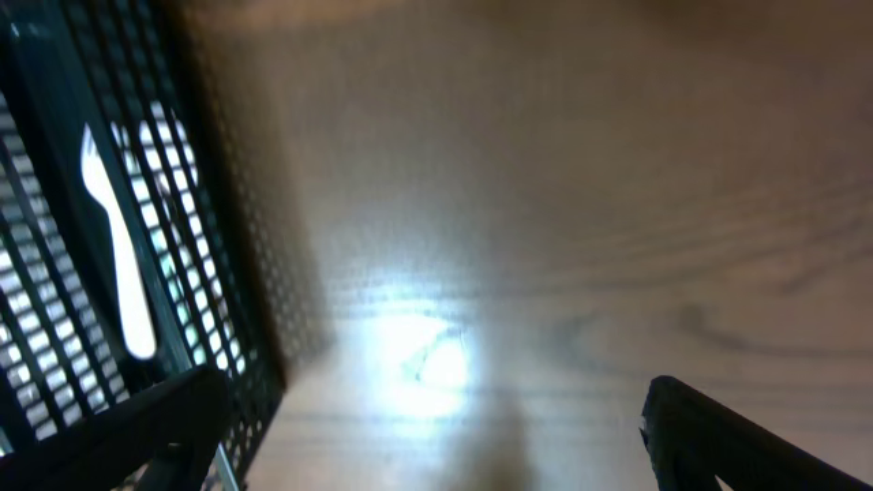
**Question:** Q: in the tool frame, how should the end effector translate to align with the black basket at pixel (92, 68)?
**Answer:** Left: 0.139 m; up: 0.062 m

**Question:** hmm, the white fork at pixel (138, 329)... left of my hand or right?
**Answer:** Left

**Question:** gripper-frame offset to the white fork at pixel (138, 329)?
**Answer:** Left: 0.198 m; down: 0.103 m; forward: 0.170 m

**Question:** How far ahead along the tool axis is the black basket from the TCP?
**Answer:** 0.119 m

